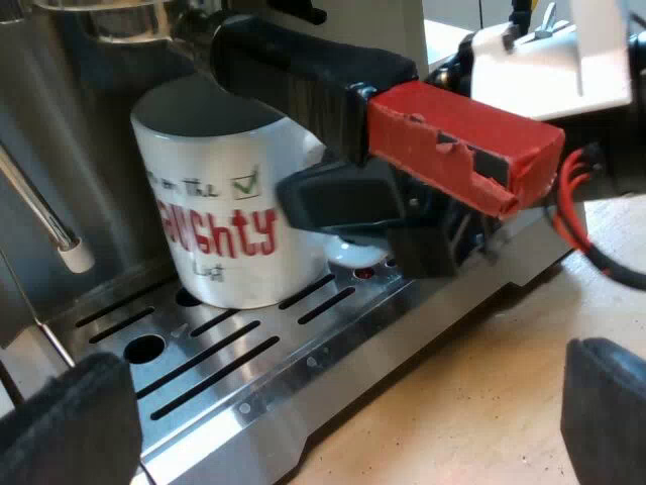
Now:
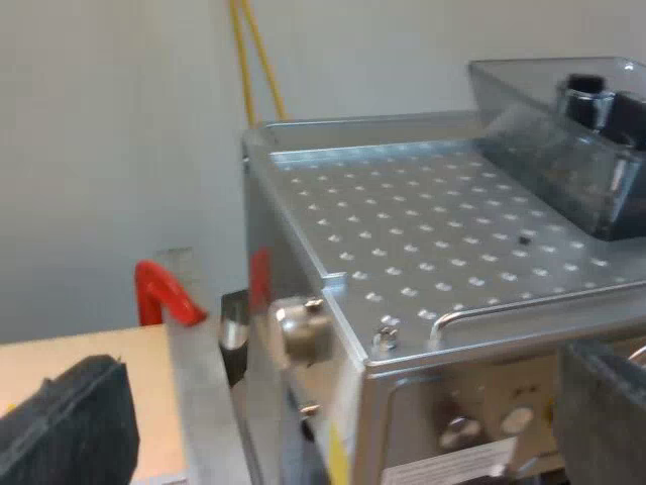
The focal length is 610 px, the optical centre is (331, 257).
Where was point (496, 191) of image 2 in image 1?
out of view
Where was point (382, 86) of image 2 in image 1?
out of view
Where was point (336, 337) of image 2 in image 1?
out of view
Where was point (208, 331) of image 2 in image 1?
out of view
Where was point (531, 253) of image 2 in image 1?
out of view
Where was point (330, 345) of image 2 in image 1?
out of view
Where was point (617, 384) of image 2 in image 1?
on the gripper
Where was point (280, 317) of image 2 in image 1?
out of view
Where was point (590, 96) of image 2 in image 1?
out of view
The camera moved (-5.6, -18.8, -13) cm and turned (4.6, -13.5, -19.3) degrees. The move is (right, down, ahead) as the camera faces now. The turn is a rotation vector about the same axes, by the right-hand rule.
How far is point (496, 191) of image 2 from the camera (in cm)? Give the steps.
Match in image 1: out of view, so can't triangulate
Depth by eye: about 36.8 cm
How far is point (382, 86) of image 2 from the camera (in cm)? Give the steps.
Match in image 1: out of view, so can't triangulate
Depth by eye: about 80.3 cm
